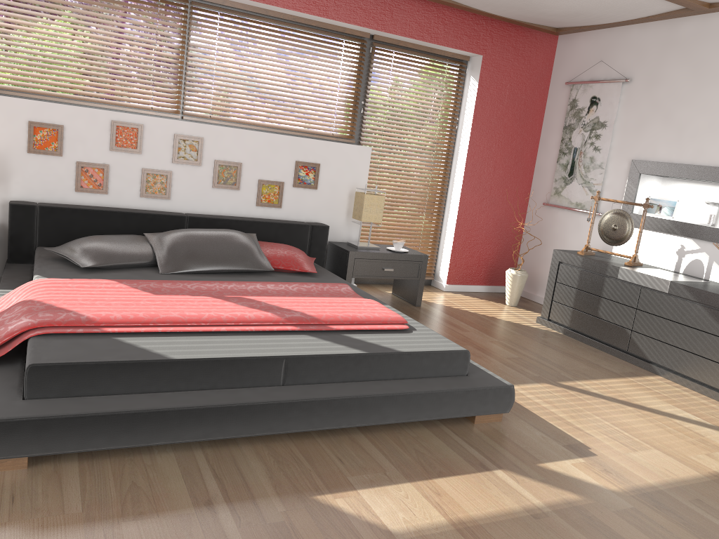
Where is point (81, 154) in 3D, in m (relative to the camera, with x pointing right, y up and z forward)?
(-1.83, 0.75, 4.09)

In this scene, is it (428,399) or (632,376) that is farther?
(632,376)

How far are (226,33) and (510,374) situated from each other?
10.4ft

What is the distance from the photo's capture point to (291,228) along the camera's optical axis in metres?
4.65

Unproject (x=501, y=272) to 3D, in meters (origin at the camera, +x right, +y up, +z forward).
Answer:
(1.37, -0.03, 6.01)

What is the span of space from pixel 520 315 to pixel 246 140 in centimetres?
261

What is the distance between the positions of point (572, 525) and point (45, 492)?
1.72 meters

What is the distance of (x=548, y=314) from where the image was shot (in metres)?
4.91

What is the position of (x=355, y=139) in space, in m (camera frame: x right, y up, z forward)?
(-0.03, 1.10, 5.25)

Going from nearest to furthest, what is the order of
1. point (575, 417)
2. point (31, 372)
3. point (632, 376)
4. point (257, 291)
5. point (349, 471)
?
1. point (31, 372)
2. point (349, 471)
3. point (575, 417)
4. point (257, 291)
5. point (632, 376)

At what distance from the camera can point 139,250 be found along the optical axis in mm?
3698

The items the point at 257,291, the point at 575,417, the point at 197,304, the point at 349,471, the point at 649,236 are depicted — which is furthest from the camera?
the point at 649,236

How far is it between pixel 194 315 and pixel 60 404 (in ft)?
2.39

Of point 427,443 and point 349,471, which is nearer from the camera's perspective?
point 349,471

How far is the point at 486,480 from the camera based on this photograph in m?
2.36

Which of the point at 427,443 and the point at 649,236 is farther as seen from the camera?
the point at 649,236

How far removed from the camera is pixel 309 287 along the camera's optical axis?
360 cm

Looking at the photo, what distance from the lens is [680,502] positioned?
2.38 meters

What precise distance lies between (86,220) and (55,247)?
434 mm

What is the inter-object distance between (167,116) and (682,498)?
155 inches

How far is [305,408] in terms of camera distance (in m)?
2.41

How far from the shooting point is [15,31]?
4.02 meters

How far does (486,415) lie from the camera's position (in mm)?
2880
